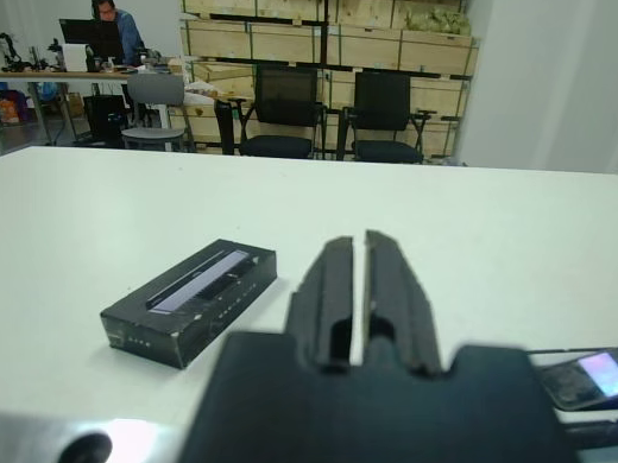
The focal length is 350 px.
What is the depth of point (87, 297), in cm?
25.1
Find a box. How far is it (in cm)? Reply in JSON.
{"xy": [169, 318], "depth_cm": 19.9}
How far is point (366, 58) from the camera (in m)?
2.00
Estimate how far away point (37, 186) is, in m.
0.44
